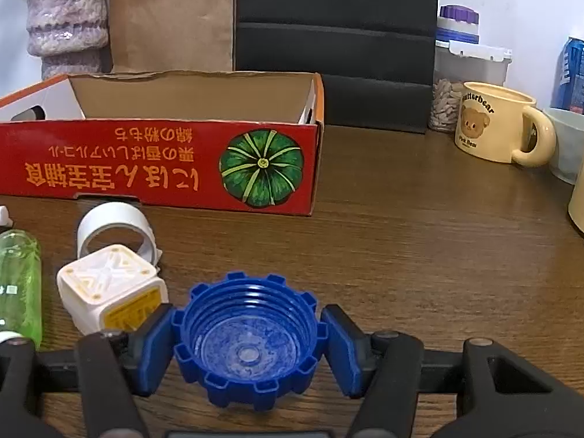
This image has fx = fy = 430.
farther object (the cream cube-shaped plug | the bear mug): the bear mug
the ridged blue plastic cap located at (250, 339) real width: 1.8 inches
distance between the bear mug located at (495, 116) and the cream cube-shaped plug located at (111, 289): 17.1 inches
